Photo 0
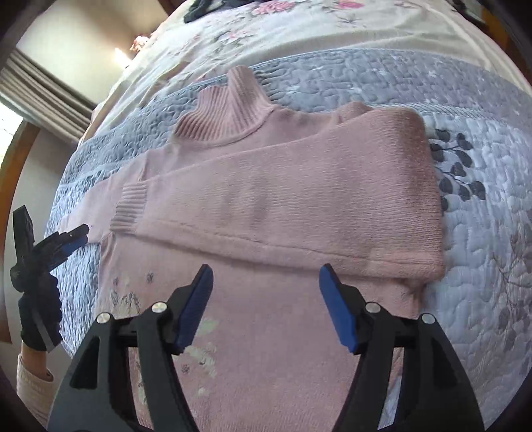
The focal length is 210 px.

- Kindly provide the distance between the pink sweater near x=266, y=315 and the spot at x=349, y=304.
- 10.5 centimetres
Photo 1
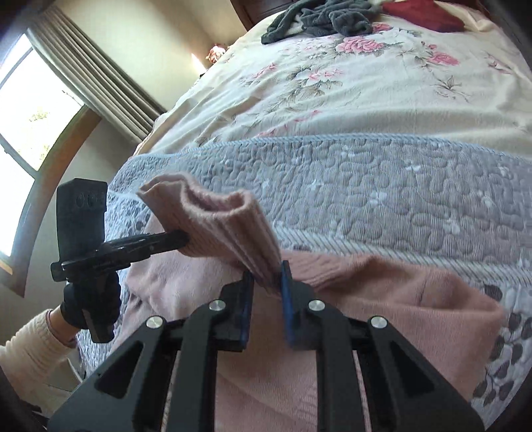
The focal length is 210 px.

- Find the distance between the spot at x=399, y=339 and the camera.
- 5.5 centimetres
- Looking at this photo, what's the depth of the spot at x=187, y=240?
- 19.5 centimetres
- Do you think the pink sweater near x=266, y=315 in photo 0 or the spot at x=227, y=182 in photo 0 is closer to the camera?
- The pink sweater near x=266, y=315 in photo 0
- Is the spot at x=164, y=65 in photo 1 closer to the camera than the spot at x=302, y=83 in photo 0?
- No
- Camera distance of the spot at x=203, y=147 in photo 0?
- 26.9 centimetres
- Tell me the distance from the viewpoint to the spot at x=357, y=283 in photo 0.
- 14.2 centimetres
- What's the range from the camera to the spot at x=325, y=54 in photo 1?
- 41.5 centimetres
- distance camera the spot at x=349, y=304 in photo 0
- 7.7 centimetres
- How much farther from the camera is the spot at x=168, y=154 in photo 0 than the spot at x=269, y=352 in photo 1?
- 15.3 centimetres
